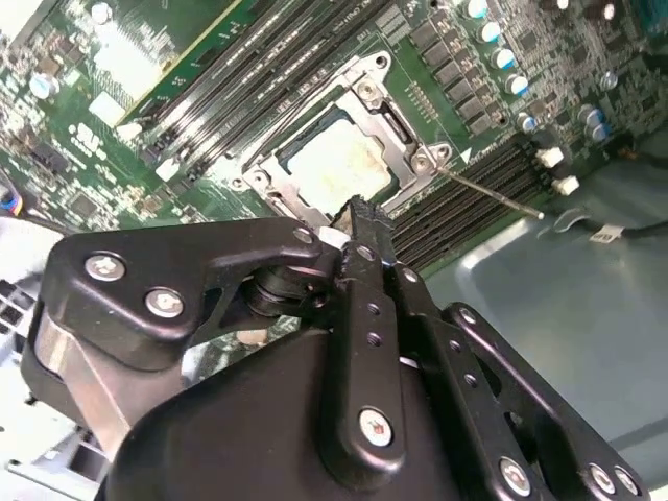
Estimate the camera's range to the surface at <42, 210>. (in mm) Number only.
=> 224
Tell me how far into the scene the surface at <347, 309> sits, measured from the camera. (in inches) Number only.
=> 3.5
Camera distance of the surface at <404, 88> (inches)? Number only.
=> 7.8
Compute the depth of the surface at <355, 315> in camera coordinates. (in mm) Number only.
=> 86
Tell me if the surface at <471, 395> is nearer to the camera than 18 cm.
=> yes
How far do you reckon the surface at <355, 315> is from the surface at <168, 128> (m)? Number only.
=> 0.158
